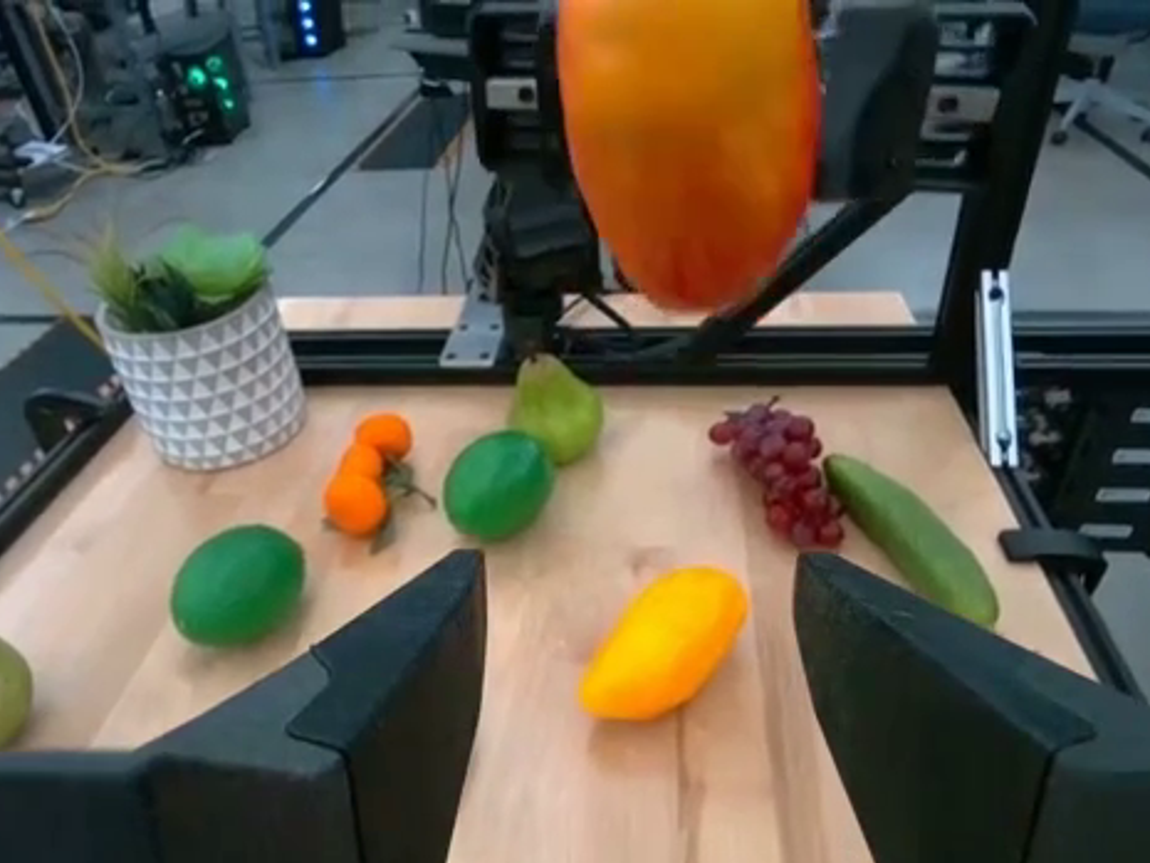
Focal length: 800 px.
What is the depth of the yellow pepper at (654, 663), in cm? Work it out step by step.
Actual size: about 10.4 cm
Edges: (615, 721), (718, 570)
Size in pixels = sqrt((718 - 615)^2 + (721 - 570)^2) = 183 px
Distance = focal length * actual size / size in pixels = 800 * 10.4 / 183 = 45.5 cm
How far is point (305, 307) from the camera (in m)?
0.862
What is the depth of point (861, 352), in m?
0.711
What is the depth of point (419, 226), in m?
3.350
